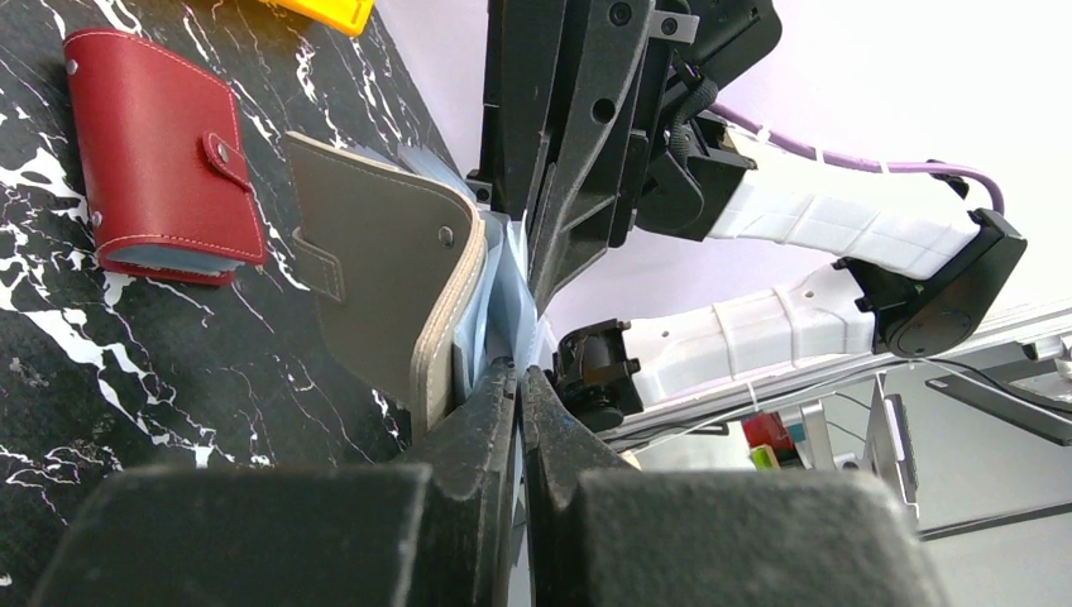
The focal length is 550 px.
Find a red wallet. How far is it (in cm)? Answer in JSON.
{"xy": [168, 190], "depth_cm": 23.5}
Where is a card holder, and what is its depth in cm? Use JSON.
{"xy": [388, 237], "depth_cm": 16.8}
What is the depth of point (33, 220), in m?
0.212
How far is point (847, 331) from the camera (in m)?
0.426
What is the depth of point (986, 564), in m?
2.531
